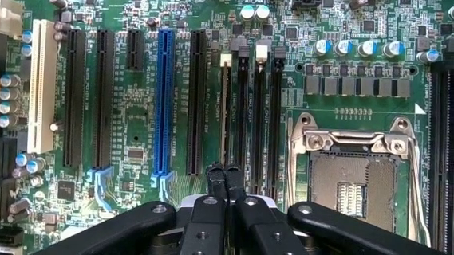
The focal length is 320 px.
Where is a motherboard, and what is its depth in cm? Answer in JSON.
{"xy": [151, 76], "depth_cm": 20.5}
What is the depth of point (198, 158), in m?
0.195
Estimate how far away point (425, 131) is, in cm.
18.3
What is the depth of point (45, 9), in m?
0.214
